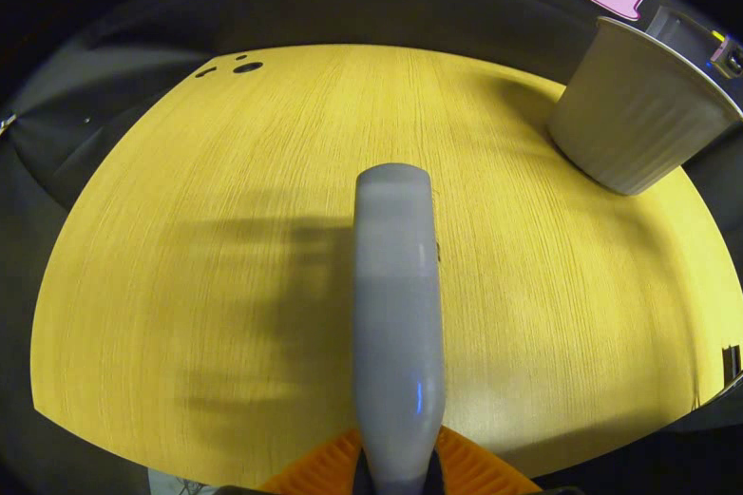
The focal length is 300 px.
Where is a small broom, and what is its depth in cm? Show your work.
Position in the image: (397, 322)
Edge pixels: (353, 395), (445, 394)
Apparent size = sqrt((445 - 353)^2 + (395 - 394)^2) = 92 px
Actual size: about 3.3 cm
Distance from the camera = focal length * actual size / apparent size = 300 * 3.3 / 92 = 10.8 cm
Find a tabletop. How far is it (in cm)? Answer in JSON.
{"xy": [193, 276], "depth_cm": 19.5}
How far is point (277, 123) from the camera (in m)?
0.267
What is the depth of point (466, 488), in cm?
8.2
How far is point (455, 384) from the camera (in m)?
0.193
